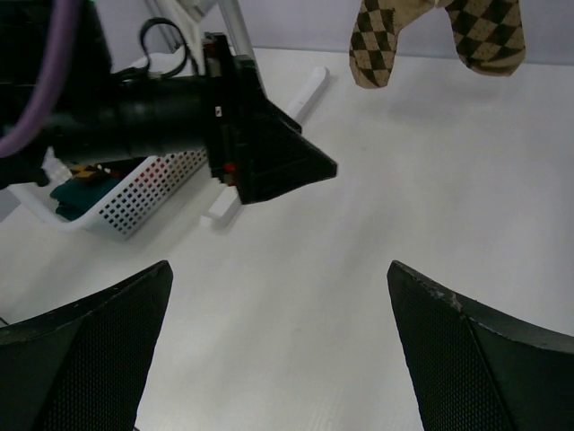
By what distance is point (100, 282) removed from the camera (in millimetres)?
506

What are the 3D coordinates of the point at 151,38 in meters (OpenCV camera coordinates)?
(-0.349, -0.463, 0.894)

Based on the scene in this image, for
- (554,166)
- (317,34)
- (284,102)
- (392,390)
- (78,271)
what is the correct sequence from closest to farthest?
(392,390), (554,166), (78,271), (284,102), (317,34)

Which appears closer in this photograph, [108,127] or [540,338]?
[540,338]

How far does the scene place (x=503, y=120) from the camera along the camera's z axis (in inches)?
19.68

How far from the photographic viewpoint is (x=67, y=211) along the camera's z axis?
492 mm

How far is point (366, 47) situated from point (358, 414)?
0.415 metres

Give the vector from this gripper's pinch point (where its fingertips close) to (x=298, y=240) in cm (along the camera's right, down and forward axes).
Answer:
(1.9, 0.8, 31.8)

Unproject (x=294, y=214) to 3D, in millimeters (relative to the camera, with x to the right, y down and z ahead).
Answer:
(11, -6, 493)

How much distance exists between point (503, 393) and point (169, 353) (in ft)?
1.351

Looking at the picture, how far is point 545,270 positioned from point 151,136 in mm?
405

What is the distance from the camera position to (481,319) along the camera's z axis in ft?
0.288

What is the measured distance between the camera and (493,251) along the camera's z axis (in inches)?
15.47

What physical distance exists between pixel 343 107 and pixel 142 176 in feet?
1.136

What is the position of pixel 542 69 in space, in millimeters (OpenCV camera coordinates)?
(397, -231, 540)

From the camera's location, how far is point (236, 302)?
1.429 feet

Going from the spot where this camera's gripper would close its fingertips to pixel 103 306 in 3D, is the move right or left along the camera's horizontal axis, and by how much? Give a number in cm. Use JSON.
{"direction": "left", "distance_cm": 4.7}

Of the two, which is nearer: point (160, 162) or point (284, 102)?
point (160, 162)

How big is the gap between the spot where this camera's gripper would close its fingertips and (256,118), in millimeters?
118

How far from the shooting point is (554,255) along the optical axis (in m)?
0.374

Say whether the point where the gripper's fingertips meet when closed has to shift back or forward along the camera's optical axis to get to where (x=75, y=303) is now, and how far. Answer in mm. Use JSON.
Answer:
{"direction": "back", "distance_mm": 51}

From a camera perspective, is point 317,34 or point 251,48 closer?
point 251,48

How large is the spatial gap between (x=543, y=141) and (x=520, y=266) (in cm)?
19.8

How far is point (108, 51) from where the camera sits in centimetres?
22.2

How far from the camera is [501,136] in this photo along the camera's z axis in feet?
1.587

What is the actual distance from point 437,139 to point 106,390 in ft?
1.703

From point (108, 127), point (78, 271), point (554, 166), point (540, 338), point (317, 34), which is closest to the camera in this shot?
point (540, 338)
